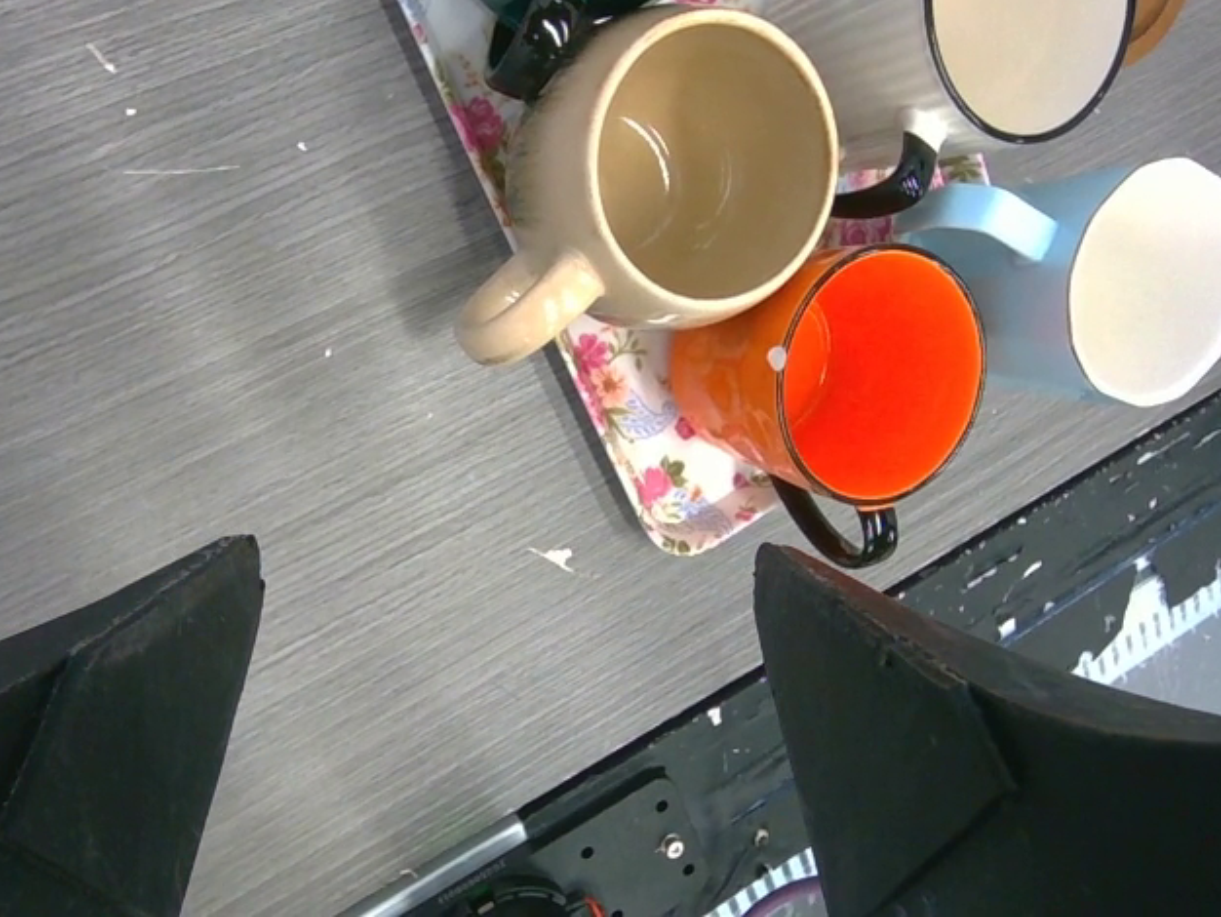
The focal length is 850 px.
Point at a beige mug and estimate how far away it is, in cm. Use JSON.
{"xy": [675, 151], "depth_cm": 31.1}
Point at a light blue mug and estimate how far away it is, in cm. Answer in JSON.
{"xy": [1095, 258], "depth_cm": 27.2}
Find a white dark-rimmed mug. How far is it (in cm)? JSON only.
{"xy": [970, 67], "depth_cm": 26.8}
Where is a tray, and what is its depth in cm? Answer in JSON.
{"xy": [699, 496], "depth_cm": 37.2}
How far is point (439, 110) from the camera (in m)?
0.310
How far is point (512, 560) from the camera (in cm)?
35.3
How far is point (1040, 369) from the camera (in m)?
0.293
